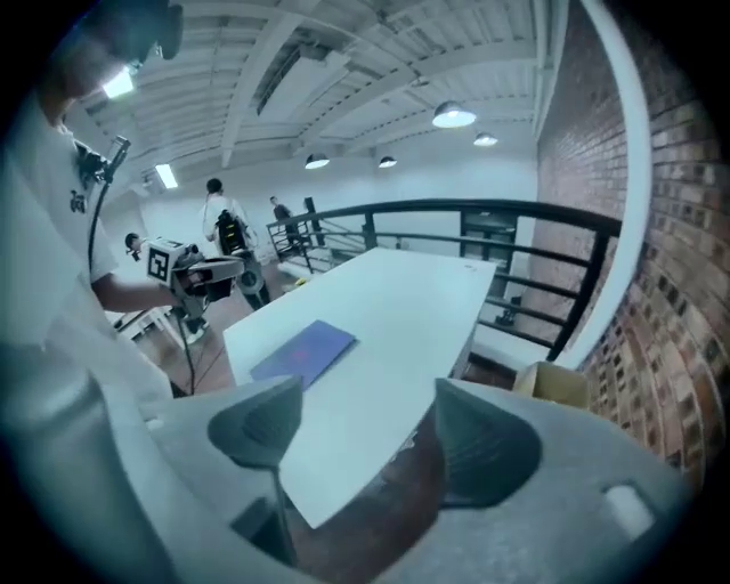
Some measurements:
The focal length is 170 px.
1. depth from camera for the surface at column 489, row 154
3.38 m
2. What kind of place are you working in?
You are in an indoor space with a brick wall, a black railing and a high white ceiling with hanging lamps.
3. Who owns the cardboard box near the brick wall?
I can't tell from the photo.
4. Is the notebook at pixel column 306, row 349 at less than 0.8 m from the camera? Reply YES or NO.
YES
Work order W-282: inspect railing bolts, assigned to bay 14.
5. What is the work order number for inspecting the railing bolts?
W-282
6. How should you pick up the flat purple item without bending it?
Grip one edge gently and keep it level.
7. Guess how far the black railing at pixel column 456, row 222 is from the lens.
5.26 m
